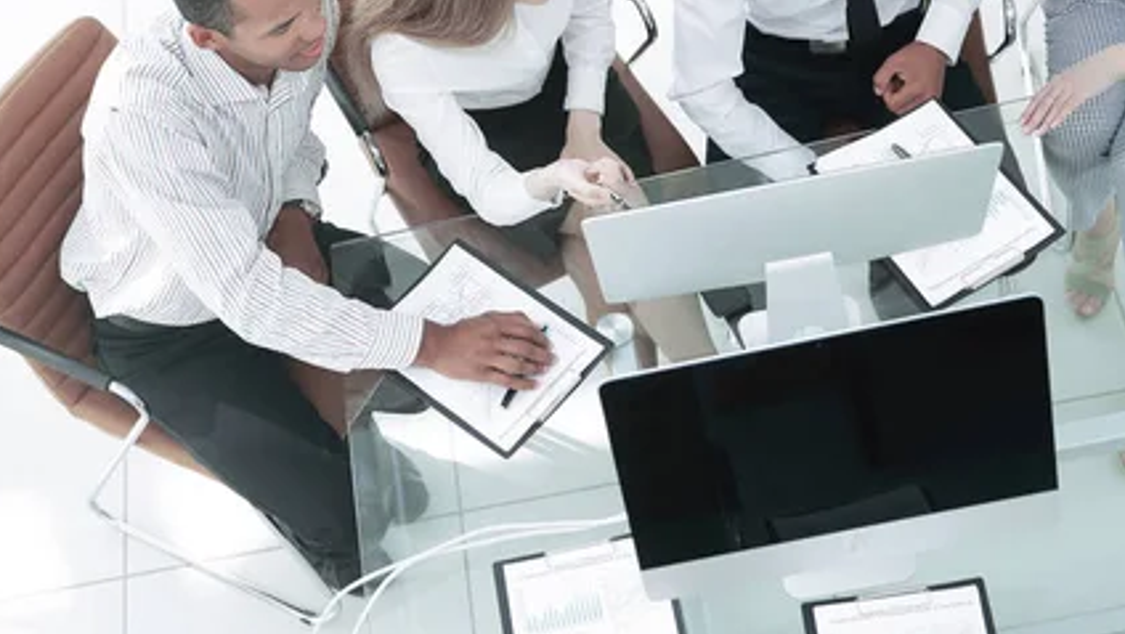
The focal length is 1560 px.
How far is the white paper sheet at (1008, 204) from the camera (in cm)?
225.0
